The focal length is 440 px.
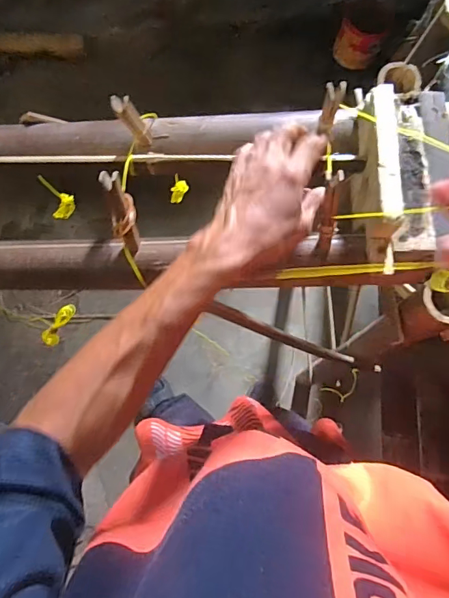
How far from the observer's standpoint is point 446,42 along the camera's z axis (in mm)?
756

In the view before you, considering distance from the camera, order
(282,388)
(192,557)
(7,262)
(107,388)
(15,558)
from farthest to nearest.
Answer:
1. (282,388)
2. (7,262)
3. (107,388)
4. (192,557)
5. (15,558)

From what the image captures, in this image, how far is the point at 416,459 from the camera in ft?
2.783

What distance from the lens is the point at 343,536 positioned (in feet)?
0.910

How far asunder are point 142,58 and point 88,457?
1.499m

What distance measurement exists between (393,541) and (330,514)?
0.068 m

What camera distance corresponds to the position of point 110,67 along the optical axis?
57.58 inches

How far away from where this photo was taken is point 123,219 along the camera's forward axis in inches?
14.51

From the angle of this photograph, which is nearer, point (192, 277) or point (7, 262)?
point (192, 277)

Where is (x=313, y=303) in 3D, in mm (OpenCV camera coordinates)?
(240, 3, 1226)

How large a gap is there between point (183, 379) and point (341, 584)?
1001 millimetres

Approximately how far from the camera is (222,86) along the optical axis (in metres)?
1.504

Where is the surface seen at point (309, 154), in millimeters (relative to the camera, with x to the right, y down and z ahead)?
(66, -116, 341)

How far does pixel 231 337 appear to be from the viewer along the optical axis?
4.164 ft

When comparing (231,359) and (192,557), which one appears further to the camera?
(231,359)

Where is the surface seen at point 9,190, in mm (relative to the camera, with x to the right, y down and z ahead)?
(-624, -317, 1218)

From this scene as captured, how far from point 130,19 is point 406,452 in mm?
1444

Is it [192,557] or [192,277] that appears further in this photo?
[192,277]

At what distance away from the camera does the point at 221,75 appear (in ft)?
4.850

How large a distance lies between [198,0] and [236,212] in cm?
130.1

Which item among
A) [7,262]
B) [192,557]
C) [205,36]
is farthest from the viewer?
[205,36]

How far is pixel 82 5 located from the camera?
4.272ft

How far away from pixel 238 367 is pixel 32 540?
40.24 inches
